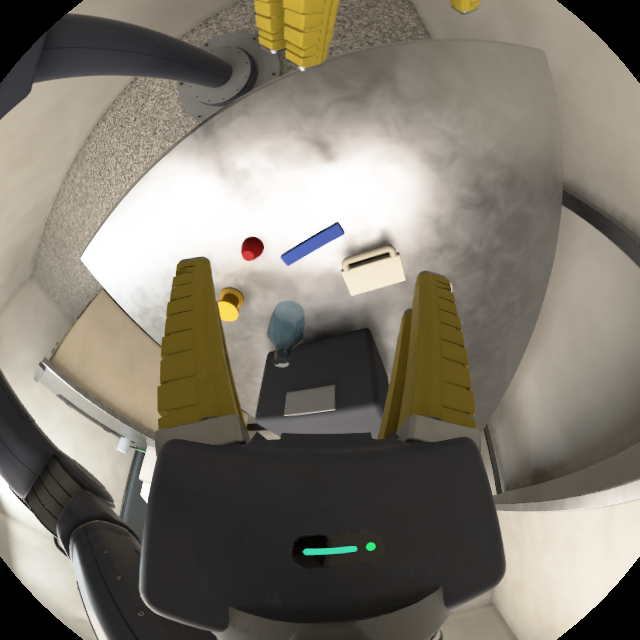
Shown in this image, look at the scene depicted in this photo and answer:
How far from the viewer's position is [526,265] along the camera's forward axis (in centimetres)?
42.1

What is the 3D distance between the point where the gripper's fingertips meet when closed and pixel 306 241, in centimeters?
30.2

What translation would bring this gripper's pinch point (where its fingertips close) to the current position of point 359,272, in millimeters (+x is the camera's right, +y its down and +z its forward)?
(74, -66, 271)

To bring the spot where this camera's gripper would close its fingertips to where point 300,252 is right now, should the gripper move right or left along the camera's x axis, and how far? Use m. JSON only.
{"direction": "left", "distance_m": 0.033}

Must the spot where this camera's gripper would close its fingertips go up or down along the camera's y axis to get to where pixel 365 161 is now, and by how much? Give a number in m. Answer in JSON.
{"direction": "up", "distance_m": 0.235}

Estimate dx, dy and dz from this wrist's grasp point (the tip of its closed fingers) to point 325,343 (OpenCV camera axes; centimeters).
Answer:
(1.7, 7.7, 45.1)

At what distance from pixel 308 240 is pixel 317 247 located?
0.071 ft

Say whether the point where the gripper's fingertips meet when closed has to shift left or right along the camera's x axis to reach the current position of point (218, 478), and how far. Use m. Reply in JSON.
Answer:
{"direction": "left", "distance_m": 0.019}

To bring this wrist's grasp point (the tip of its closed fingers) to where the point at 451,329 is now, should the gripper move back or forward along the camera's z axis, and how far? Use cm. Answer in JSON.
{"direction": "back", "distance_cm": 5.2}

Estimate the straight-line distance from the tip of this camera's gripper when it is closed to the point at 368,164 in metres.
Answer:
0.303

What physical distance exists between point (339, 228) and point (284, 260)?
123 mm

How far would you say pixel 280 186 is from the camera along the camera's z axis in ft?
1.169

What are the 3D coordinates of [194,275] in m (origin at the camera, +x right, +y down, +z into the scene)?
(-0.063, -0.022, 0.107)

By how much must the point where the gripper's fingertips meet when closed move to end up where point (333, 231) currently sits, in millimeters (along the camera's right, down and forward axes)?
(27, -138, 258)

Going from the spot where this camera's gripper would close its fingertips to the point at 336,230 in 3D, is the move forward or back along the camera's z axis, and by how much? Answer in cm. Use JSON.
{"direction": "forward", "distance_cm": 25.6}

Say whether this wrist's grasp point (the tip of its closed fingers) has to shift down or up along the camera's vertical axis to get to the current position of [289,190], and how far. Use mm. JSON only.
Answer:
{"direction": "up", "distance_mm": 200}

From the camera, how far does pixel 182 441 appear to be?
0.155ft

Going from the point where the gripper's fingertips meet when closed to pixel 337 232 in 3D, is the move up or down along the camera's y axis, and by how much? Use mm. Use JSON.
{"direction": "up", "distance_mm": 136}

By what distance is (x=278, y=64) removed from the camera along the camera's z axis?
63.1 cm

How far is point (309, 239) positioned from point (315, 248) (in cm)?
2.1
